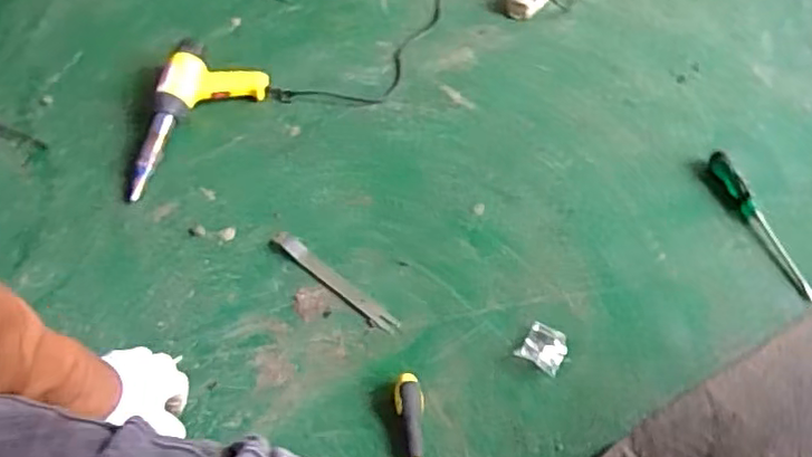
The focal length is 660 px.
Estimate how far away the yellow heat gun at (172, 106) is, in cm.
107.8
